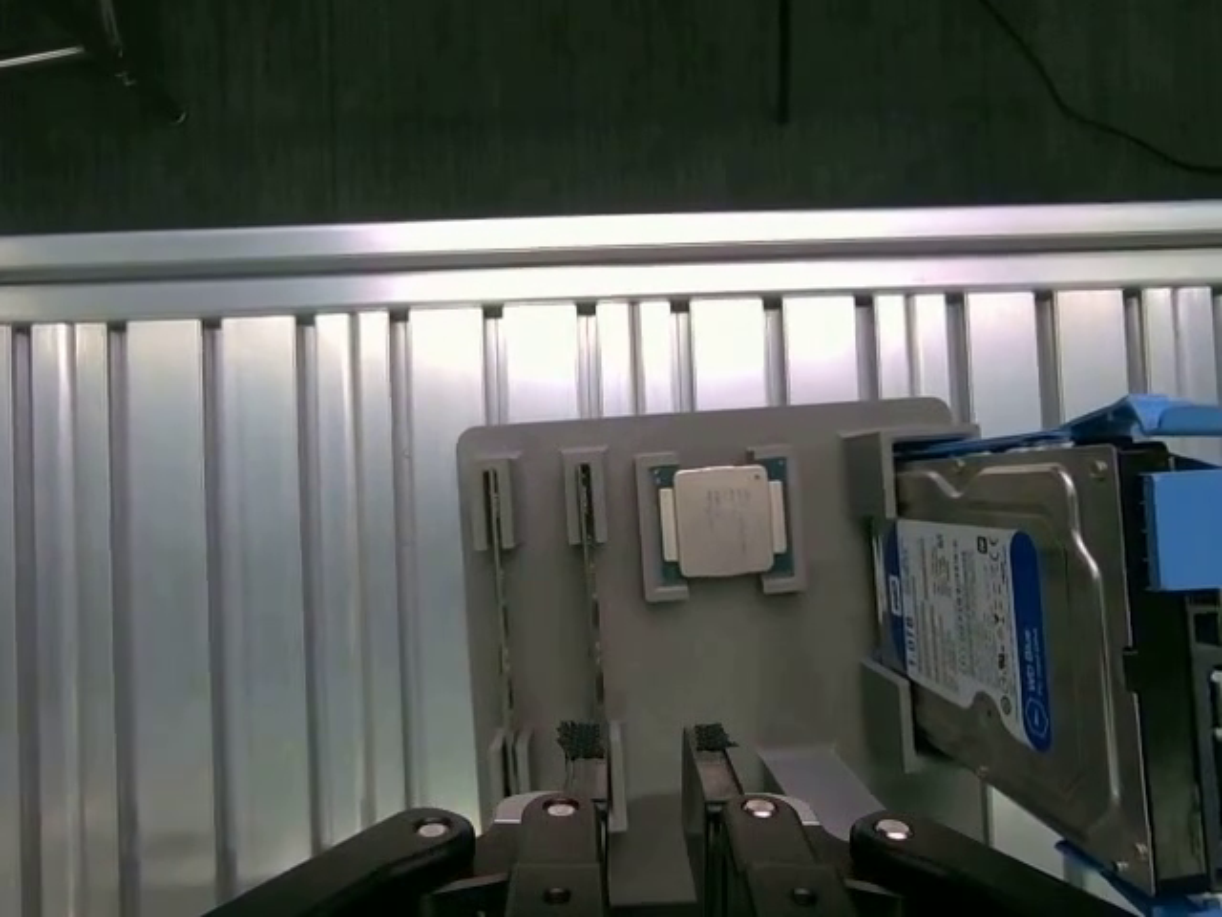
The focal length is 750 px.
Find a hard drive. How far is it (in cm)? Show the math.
Location: (1062, 677)
Endpoints: (1042, 448), (1056, 830)
Size in the image = √((1056 - 1042)² + (830 - 448)²) = 382 px
True size ≈ 10.0 cm
Distance = focal length × true size / size in the image = 750 × 10.0 / 382 = 19.6 cm
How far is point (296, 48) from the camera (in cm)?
119.9
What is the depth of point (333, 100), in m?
1.19
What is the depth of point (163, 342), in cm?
31.9
